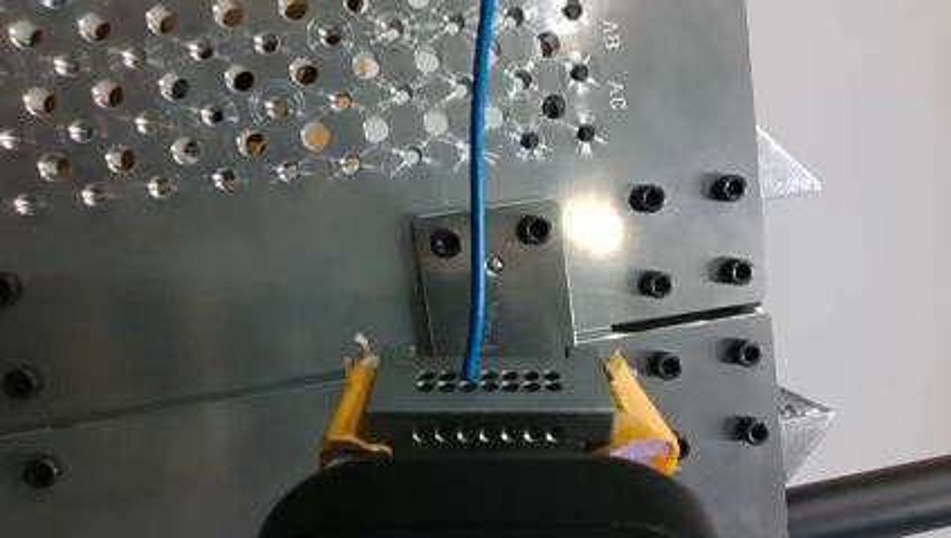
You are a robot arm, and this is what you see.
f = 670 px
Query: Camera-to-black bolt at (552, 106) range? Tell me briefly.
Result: The black bolt at (552, 106) sits about 230 mm away.
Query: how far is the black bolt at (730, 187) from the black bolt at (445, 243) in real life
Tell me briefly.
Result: approx 104 mm
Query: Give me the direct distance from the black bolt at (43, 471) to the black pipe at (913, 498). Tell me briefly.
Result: ~347 mm
